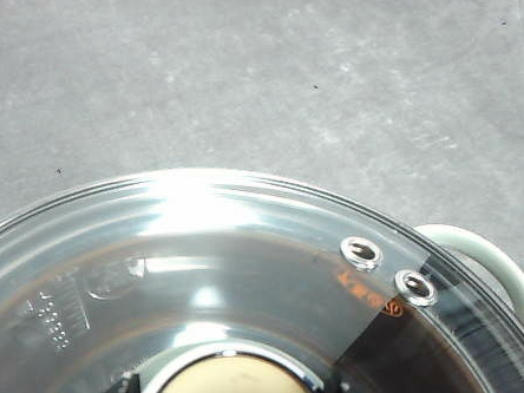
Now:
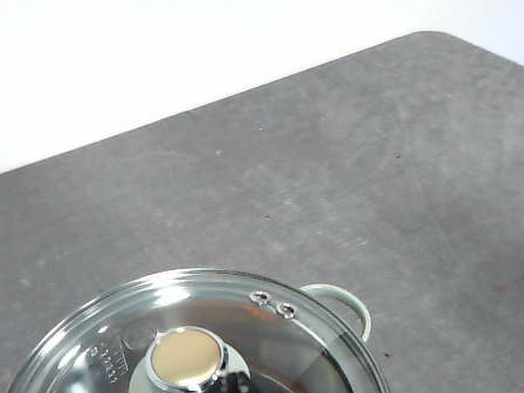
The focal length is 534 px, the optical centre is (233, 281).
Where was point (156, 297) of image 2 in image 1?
[151, 217]
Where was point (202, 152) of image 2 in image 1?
out of view
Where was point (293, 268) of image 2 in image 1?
[348, 172]
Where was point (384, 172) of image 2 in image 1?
[483, 44]
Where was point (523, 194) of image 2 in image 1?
out of view
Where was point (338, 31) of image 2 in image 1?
out of view
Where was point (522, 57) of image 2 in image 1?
out of view
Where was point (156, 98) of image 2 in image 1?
out of view
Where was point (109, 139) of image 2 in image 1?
out of view
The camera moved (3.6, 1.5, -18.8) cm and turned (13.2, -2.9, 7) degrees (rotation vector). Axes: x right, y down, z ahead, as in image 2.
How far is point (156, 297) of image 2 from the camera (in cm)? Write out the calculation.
Match in image 1: (151, 217)
Lens distortion: small
Without the rotation = (151, 217) rotated by (-13.2, 2.9, -7) degrees = (179, 349)
Parallax in y = 349 − 297 = 52 px
Pixels from centre = 349 − 281 = 68 px
Depth = (focal length × move down − pixels from centre × move ahead) ÷ parallax = (534 × 1.5 − 68 × (-18.8)) ÷ 52 = (801 − (-1278.4)) ÷ 52 = 2079.4 ÷ 52 = 40.0 cm
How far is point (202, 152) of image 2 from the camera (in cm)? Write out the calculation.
Match in image 1: out of view, so can't triangulate
Estimated depth ≈ 76.4 cm
